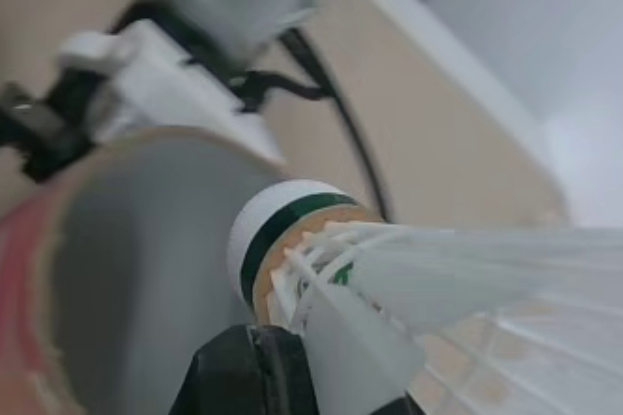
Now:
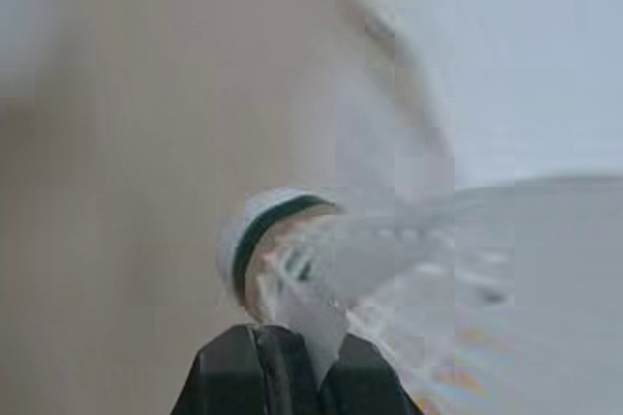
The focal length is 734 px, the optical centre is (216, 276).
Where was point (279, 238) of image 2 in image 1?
moved
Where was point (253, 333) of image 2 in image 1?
on the gripper
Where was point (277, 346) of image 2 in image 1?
on the gripper
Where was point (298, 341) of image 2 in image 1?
on the gripper
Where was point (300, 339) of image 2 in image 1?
on the gripper
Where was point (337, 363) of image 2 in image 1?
on the gripper
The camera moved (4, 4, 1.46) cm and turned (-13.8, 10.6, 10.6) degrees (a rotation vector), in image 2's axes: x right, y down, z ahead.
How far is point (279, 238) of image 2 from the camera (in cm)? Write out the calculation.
In image 1: it moved, so can't triangulate
Depth ≈ 11.2 cm
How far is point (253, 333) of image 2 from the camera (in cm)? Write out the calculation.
In image 1: it moves with the camera, so can't triangulate
Depth ≈ 8.2 cm
